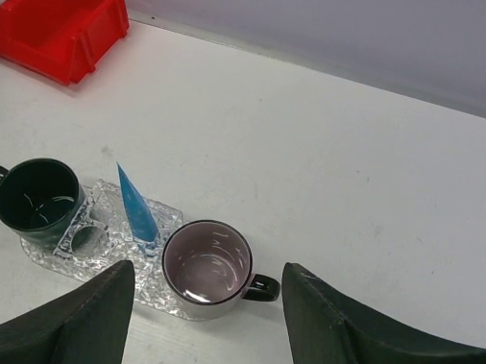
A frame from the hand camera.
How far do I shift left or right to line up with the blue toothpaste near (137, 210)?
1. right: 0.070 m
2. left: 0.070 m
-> 2. left: 0.070 m
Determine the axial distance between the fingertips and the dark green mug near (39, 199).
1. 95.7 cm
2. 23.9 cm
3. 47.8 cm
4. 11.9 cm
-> 2. 23.9 cm
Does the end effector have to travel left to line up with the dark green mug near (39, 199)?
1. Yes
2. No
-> 1. Yes
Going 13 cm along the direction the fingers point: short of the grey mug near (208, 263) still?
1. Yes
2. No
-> 1. Yes
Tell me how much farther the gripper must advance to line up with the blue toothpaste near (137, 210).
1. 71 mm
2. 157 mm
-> 2. 157 mm
